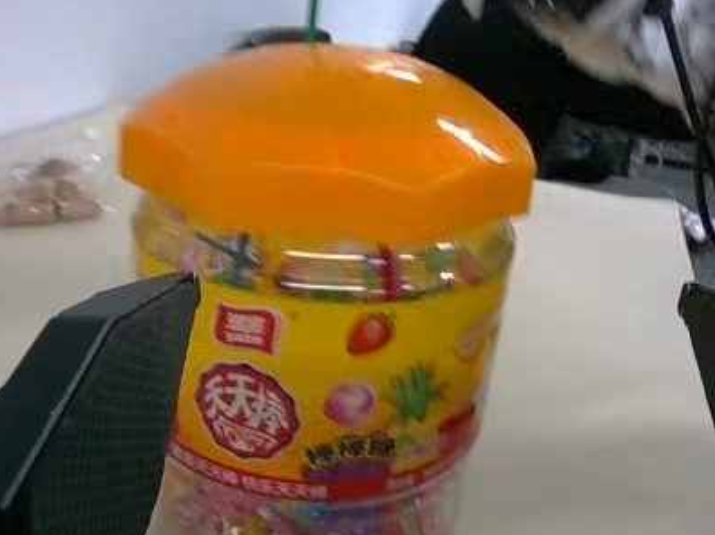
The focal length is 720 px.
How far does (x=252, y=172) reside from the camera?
0.182 meters

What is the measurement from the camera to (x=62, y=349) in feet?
0.234

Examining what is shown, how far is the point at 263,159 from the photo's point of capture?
0.182m

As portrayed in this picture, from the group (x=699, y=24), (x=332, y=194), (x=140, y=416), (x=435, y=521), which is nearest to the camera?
(x=140, y=416)

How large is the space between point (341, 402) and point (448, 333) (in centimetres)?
3.6

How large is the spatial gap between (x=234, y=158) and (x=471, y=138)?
6.4 centimetres

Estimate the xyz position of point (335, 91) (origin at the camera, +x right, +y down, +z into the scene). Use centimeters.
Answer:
(-0.6, -4.9, 19.9)

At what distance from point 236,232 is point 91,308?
0.110m

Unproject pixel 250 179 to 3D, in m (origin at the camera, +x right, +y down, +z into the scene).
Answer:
(-0.027, -0.022, 0.182)

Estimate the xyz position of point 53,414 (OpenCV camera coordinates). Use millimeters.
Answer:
(-26, 13, 63)

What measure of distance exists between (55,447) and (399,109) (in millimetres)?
151

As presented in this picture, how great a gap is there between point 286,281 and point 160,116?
0.205 ft

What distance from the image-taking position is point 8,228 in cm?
57.4

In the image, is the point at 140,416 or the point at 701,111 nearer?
the point at 140,416

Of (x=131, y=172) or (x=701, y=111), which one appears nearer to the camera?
(x=131, y=172)

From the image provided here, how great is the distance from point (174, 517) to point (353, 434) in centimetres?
8.6

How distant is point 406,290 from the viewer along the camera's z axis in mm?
192

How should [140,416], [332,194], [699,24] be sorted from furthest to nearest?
[699,24]
[332,194]
[140,416]

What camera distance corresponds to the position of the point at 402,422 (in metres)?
0.214

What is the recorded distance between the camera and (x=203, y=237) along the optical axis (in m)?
0.195

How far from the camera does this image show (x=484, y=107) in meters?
0.218

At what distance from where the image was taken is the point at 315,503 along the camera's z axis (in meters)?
0.225

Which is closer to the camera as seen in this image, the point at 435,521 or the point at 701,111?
the point at 435,521
